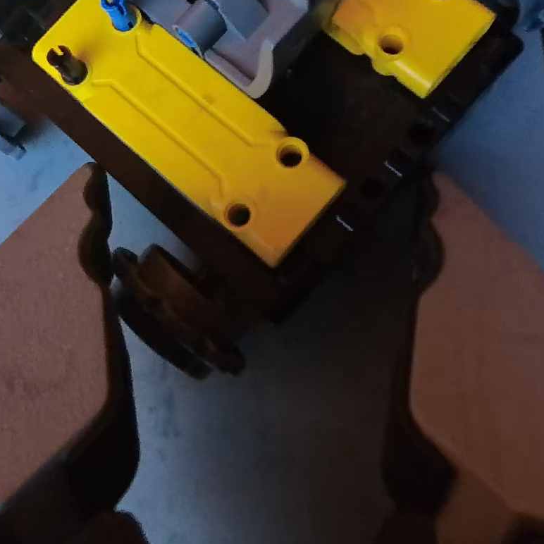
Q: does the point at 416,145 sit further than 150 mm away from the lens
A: no
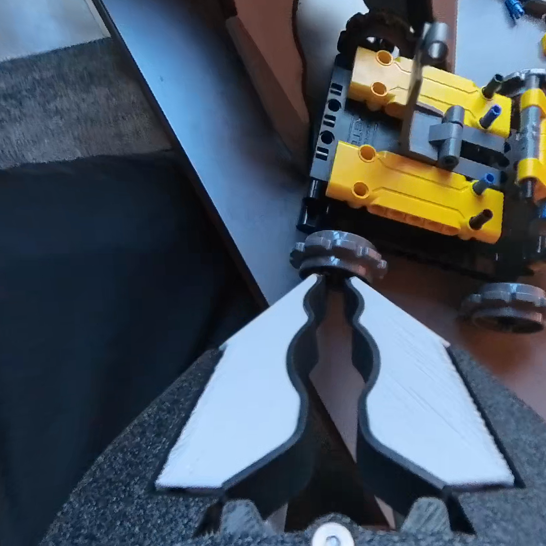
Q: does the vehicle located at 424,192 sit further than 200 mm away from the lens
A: no
